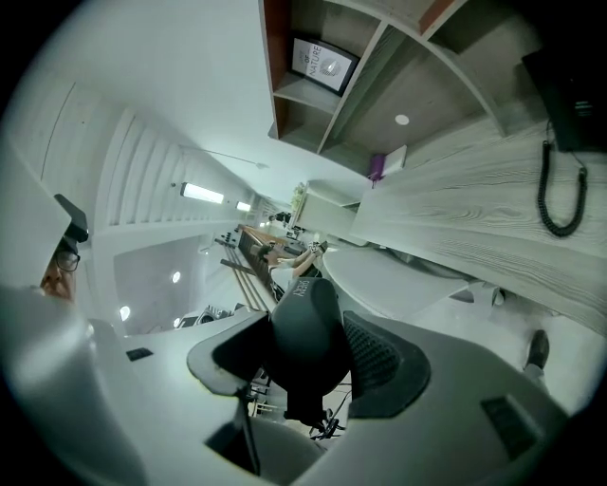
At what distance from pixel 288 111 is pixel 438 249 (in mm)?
810

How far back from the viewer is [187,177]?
6.092 feet

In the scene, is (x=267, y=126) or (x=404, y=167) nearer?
(x=404, y=167)

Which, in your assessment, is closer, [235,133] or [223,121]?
[223,121]

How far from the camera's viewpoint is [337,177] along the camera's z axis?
1235 millimetres

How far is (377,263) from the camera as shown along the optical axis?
1.599 ft

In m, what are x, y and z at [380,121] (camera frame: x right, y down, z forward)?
(0.301, -0.478, 0.431)

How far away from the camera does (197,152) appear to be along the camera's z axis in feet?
5.28

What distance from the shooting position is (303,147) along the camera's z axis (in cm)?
65.6

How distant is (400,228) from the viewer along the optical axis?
17.23 inches

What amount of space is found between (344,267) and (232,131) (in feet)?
4.19

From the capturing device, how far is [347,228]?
4.449 ft

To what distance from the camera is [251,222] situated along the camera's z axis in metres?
4.70

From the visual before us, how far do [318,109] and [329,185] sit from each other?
1029mm

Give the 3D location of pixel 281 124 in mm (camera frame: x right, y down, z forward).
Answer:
(-112, -555, 564)

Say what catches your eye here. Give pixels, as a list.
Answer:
- dark glasses case (302,323)

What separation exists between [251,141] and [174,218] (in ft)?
6.63

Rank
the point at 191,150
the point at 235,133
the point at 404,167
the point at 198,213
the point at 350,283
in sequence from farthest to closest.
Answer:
the point at 198,213 → the point at 191,150 → the point at 235,133 → the point at 404,167 → the point at 350,283
